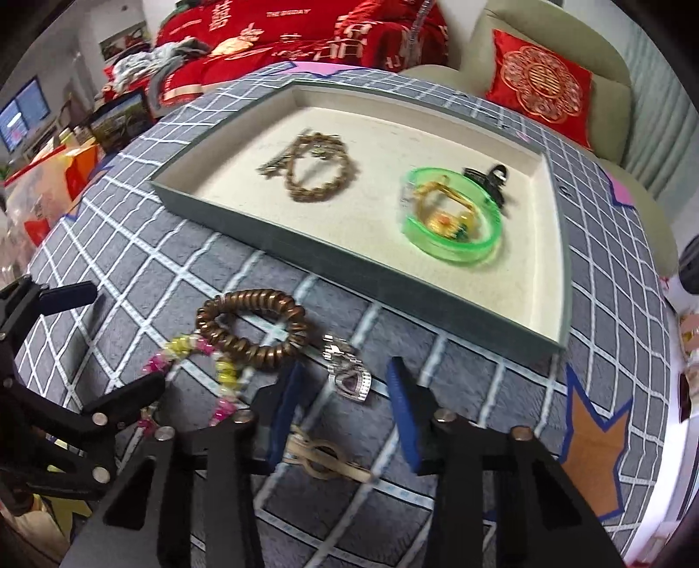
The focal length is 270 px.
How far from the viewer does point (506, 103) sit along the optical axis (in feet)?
1.88

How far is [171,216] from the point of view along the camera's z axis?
0.585ft

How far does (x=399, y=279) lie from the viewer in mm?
114

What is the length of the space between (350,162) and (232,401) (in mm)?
188

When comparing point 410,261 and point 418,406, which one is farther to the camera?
point 410,261

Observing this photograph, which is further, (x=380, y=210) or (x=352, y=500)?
(x=380, y=210)

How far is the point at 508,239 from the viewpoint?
0.16 metres

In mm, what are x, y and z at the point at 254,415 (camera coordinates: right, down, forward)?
(-28, 37, 76)

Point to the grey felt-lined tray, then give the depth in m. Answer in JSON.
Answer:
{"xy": [563, 262], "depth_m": 0.121}

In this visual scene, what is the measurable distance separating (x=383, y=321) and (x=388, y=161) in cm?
13.9

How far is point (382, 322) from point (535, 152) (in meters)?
0.23

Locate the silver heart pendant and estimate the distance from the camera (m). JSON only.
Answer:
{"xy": [349, 375], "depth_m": 0.124}

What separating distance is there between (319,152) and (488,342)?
18.6 centimetres

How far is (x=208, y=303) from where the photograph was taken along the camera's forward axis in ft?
0.43

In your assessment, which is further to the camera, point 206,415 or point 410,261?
point 410,261

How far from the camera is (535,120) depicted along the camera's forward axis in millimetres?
546

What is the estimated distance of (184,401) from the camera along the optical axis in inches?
4.62

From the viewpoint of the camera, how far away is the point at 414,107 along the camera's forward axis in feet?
0.70

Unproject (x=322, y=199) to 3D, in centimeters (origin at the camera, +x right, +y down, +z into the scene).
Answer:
(-1.4, -6.9, 17.6)
